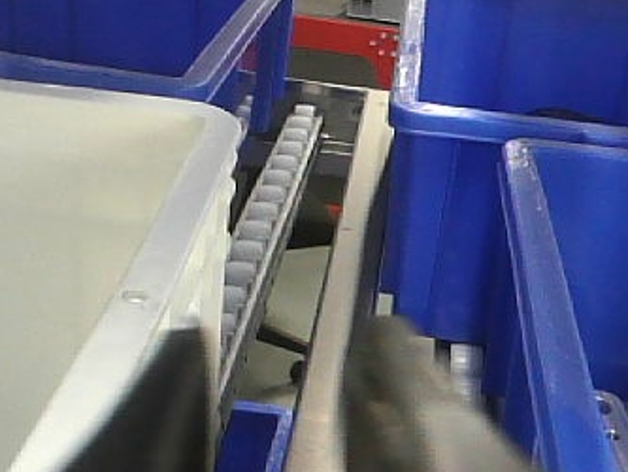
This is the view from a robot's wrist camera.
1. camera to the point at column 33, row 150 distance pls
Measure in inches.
15.0 in
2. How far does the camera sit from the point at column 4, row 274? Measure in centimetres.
40.8 cm
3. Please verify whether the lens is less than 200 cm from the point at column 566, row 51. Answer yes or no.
Yes
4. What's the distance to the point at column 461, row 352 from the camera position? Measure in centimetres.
61.4 cm
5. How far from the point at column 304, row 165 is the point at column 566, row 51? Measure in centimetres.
29.6 cm
